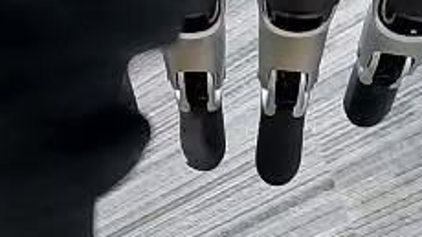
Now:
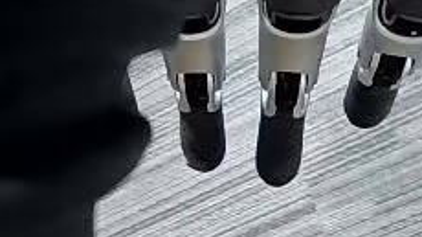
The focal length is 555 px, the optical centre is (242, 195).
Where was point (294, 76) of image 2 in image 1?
on the gripper
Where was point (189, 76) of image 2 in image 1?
on the gripper
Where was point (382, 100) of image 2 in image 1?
on the gripper
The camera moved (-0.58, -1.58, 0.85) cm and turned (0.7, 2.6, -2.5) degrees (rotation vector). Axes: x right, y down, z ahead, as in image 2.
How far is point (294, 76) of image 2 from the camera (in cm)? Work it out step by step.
Match in image 1: it moves with the camera, so can't triangulate
Depth: about 15.4 cm
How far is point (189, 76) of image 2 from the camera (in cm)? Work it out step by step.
Match in image 1: it moves with the camera, so can't triangulate
Depth: about 14.8 cm
